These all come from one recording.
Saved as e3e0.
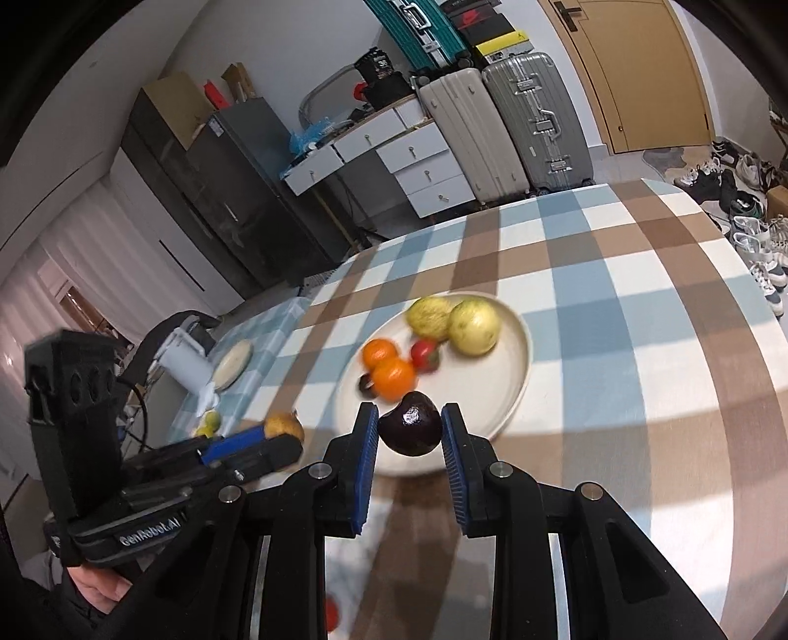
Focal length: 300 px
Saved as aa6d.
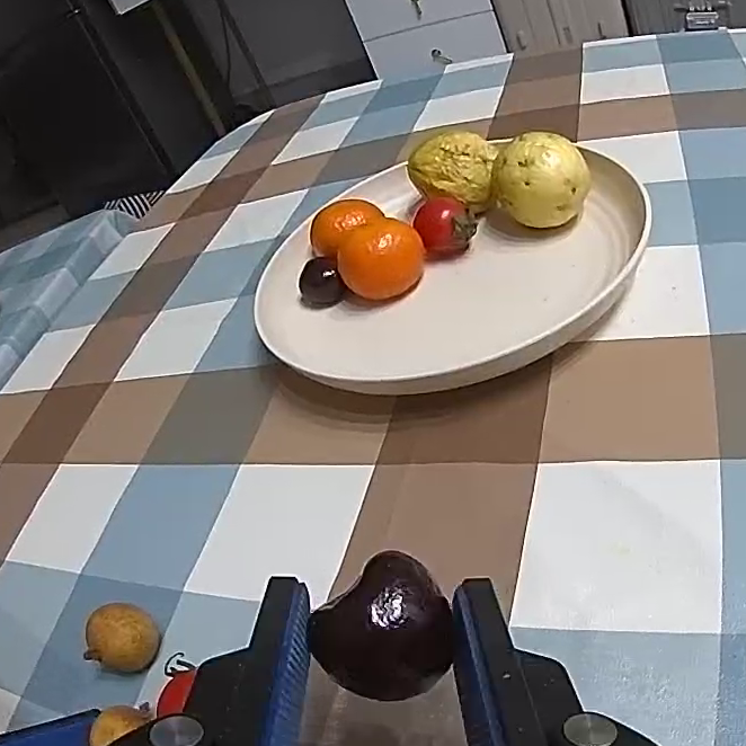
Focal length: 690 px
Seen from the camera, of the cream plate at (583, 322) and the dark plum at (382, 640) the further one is the cream plate.
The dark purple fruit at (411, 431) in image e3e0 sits 0.120 meters from the camera.
